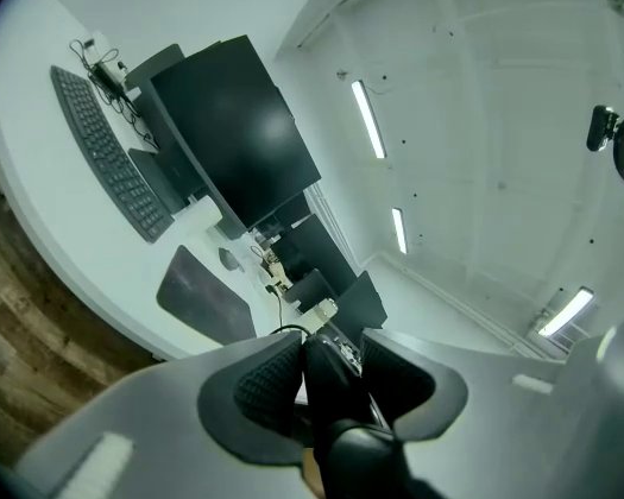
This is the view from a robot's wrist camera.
[request] camera distance: the point at [447, 193] less than the point at [365, 196]? Reply YES or NO.
[reply] YES.
[request] camera distance: the point at [476, 117] less than the point at [385, 103]? Reply YES or NO.
[reply] YES.
[request] camera distance: the point at [214, 261] less than the point at [344, 170]? Reply YES or NO.
[reply] YES.
